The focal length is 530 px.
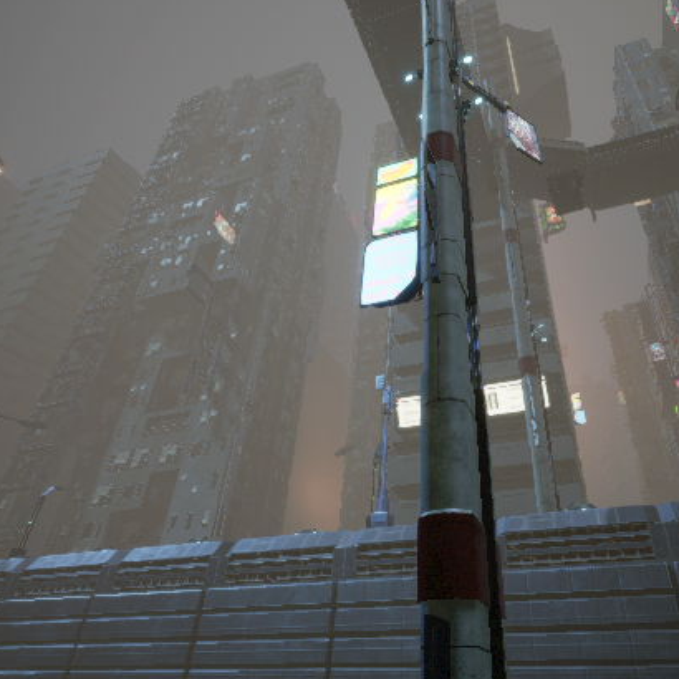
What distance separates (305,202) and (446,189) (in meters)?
62.5

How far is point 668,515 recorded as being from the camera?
17.4m

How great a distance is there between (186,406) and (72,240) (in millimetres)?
45183

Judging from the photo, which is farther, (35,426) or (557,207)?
(35,426)

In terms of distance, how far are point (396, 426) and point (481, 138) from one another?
2170 centimetres

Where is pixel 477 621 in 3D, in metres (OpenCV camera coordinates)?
(1.80, 3.60, 6.72)

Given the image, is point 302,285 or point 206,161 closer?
point 302,285

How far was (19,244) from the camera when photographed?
281ft

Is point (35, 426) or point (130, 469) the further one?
point (130, 469)

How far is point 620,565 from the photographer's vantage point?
16.7m

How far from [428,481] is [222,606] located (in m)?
18.0

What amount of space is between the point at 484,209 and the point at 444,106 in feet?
98.4

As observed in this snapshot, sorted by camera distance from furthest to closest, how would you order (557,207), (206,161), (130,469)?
(206,161) > (130,469) > (557,207)

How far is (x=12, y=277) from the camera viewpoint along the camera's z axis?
264 ft

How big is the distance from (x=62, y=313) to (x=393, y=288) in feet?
258

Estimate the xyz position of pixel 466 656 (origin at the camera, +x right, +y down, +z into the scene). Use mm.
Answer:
(1578, 3862, 6442)

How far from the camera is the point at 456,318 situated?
368 inches

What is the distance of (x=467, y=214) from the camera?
11896 millimetres

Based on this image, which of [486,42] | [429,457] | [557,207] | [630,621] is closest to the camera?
[429,457]

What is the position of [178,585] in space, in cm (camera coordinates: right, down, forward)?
(-676, 1059, 2457)

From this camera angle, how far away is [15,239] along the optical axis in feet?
286

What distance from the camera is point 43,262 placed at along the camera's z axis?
78.8 metres

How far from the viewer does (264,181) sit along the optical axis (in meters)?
62.4
